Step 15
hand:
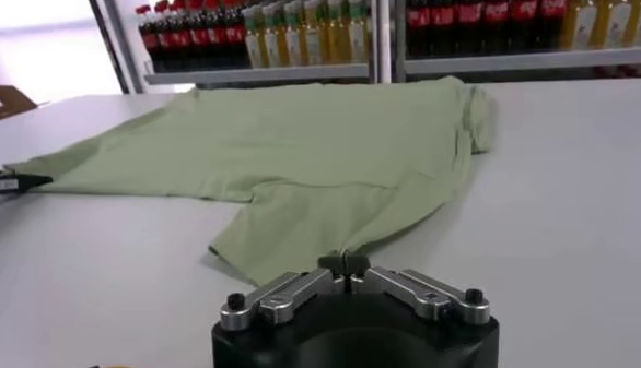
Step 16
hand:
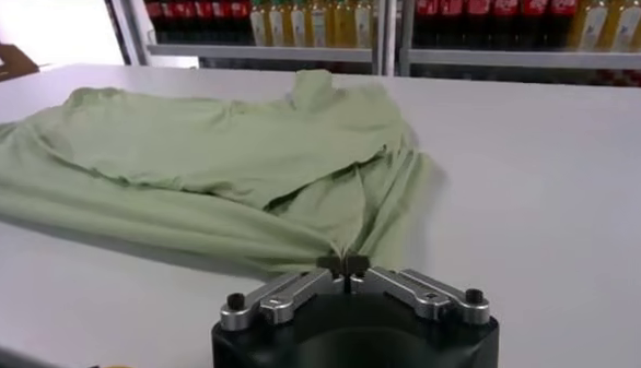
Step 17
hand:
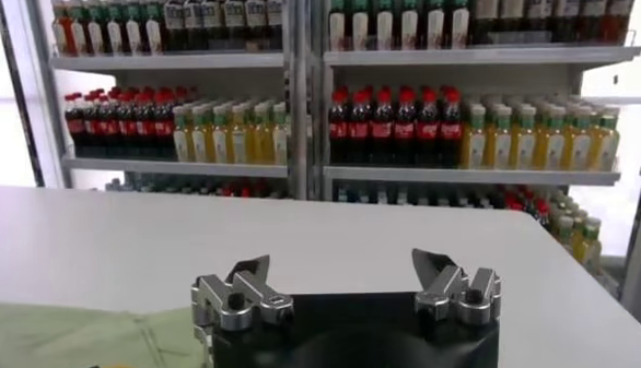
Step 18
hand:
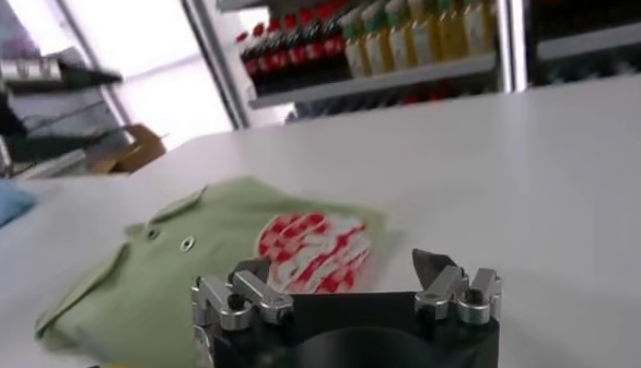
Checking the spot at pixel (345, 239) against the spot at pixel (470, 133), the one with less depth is the spot at pixel (345, 239).
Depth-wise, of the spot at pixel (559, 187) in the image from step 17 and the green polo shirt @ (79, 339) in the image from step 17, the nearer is the green polo shirt @ (79, 339) in the image from step 17.
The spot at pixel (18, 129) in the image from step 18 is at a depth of 228 mm.
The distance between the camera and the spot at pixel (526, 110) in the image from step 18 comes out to 435 mm.
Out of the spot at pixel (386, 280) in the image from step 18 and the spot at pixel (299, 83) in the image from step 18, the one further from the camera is the spot at pixel (299, 83) in the image from step 18.
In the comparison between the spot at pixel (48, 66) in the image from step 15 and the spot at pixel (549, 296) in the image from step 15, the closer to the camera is the spot at pixel (549, 296) in the image from step 15.
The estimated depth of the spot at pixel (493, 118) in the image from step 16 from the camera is 460 mm.
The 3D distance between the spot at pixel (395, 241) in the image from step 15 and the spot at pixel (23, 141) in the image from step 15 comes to 746 mm.
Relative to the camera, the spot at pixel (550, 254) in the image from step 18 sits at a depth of 240 mm.
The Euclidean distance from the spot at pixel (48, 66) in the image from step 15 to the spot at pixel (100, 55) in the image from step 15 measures 451 mm.
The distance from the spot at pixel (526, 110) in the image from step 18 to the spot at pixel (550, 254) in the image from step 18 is 260 mm.
